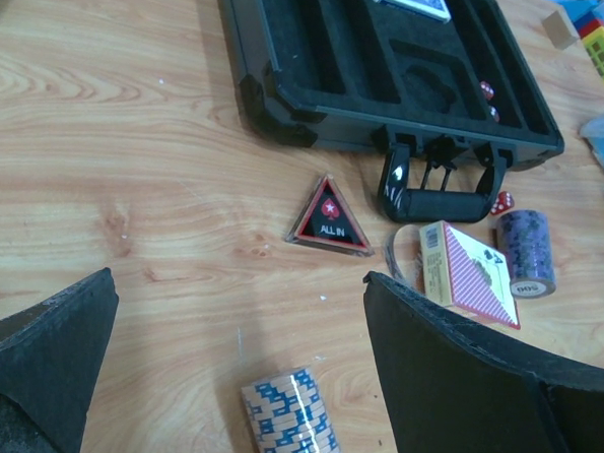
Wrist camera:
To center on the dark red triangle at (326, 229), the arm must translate right.
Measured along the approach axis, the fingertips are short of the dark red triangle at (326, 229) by 4.4 inches.
